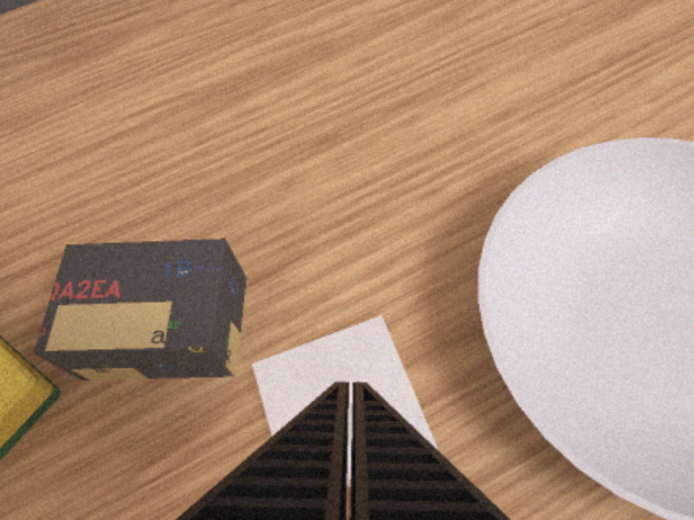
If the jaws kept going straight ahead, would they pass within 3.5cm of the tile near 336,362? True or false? False.
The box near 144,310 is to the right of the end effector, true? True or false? False.
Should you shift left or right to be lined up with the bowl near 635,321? I'd say right.
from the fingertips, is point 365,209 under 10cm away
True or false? False.
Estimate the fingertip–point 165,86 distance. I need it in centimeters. About 30.0cm.
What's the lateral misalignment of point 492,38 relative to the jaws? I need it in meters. Something like 0.090m to the right.
